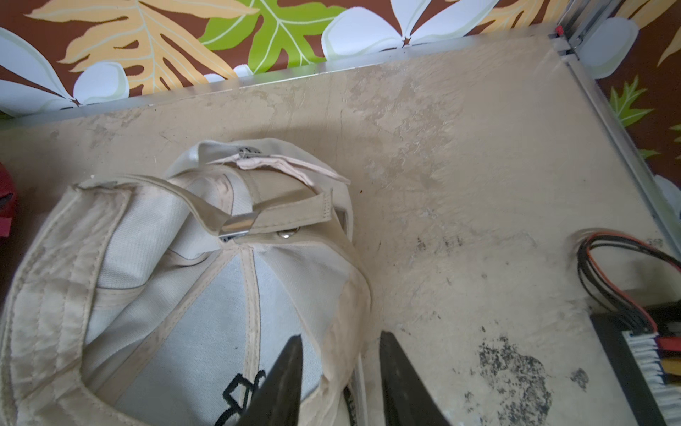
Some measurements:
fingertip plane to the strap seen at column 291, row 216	0.048 meters.
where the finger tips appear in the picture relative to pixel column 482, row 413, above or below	Above.
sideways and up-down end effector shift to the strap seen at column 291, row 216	0.026 meters to the left / 0.030 meters up.
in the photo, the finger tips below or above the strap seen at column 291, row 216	Below.
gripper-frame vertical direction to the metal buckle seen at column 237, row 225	Up.
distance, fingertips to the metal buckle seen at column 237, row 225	0.082 meters.
